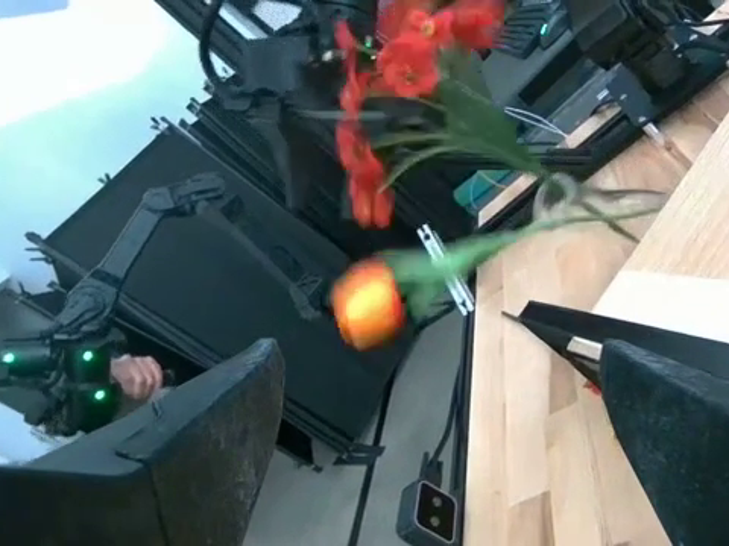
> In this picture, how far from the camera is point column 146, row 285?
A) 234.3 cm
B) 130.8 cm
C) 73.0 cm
A
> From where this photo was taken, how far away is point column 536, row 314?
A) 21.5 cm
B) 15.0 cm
A
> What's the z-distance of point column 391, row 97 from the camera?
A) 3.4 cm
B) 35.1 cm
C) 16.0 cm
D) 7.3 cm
B
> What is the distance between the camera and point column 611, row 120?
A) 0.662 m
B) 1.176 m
A
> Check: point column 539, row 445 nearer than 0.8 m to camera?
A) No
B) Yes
B
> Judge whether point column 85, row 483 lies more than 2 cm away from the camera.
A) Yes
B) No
A
